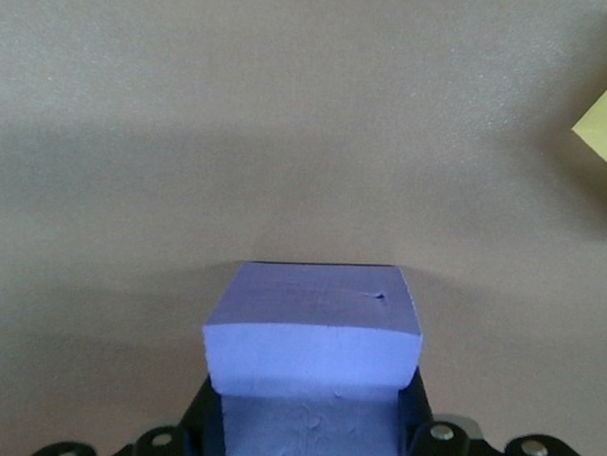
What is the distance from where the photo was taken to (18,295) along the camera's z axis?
8.19 inches

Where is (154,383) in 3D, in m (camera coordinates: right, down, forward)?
(-0.059, 0.062, 0.210)

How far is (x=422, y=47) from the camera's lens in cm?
17.9

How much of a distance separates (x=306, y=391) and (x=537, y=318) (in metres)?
0.108

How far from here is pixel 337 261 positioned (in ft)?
0.643

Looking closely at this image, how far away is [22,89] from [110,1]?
0.046 m

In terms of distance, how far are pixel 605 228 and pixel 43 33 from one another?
223mm

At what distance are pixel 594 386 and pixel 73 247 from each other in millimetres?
214

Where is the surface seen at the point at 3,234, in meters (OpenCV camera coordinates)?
(-0.115, 0.002, 0.204)

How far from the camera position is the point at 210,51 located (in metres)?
0.185

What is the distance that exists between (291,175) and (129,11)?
3.28 inches

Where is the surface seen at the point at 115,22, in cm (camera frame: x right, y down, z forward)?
(-6.8, -7.5, 18.6)

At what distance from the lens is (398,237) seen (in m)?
0.192

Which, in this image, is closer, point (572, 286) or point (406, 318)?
point (406, 318)

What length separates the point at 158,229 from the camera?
0.652 feet

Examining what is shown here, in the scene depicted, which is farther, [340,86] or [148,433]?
[340,86]

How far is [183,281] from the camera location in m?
0.202

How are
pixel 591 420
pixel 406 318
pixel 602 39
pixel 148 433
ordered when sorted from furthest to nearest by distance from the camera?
1. pixel 591 420
2. pixel 602 39
3. pixel 406 318
4. pixel 148 433

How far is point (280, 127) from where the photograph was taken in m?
0.188

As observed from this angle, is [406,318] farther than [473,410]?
No

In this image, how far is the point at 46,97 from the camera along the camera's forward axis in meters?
0.193

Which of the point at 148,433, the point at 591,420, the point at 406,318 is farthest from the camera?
the point at 591,420

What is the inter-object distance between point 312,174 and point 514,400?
4.84 inches
